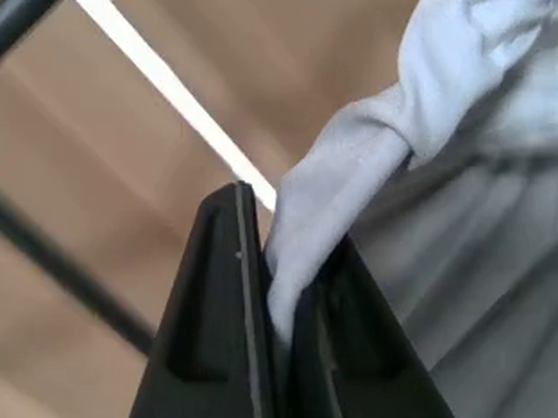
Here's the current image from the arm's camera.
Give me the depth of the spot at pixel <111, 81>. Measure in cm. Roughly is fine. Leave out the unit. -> 50
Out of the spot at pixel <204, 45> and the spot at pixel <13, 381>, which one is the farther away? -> spot at pixel <13, 381>
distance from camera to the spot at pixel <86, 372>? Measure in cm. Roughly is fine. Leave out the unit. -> 62
